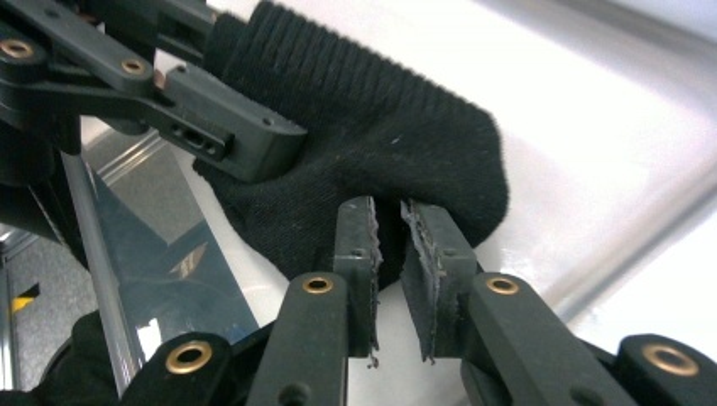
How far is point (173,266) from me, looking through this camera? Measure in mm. Around 149mm.
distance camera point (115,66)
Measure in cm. The depth is 9cm.
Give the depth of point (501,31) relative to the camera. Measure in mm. Maybe 162mm.
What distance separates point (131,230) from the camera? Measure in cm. It's about 16cm away.
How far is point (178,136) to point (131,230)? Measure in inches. That's roughly 3in.
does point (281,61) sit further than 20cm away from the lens nope
